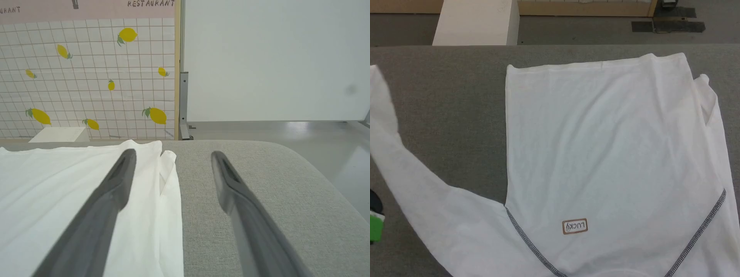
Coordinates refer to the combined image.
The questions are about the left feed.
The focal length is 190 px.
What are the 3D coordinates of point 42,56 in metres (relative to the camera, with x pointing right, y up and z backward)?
(-0.607, 0.352, -0.734)

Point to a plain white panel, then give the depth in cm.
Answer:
(286, 57), 98.8 cm

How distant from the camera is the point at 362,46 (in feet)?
3.23

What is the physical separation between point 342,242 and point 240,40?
0.90 meters

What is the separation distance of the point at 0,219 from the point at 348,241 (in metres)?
0.49

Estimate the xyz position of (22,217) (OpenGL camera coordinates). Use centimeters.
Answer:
(-23.0, -11.4, -24.2)

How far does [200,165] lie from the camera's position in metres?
0.37

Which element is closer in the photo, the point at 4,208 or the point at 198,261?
the point at 198,261

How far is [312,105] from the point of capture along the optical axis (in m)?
1.14

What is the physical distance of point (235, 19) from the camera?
880 mm

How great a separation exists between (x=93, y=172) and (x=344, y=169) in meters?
1.10

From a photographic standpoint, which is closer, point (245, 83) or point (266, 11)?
point (266, 11)

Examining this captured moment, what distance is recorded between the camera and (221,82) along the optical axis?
3.388ft

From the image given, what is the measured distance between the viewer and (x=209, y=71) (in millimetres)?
996

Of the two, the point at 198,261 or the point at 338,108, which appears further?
the point at 338,108

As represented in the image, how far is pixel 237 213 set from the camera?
7.4cm

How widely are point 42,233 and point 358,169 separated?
1.23 meters

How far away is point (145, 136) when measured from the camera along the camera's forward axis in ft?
3.19
